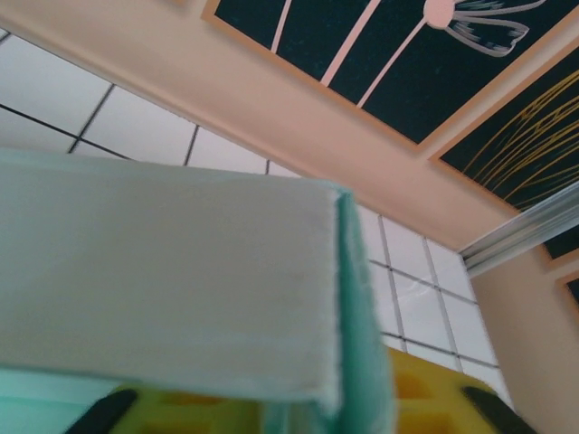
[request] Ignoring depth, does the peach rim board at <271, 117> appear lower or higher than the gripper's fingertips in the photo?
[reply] higher
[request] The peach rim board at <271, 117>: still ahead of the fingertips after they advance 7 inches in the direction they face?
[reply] yes
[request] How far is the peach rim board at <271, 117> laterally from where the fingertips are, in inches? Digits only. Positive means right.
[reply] -1.0
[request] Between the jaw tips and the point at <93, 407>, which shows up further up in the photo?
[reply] the jaw tips
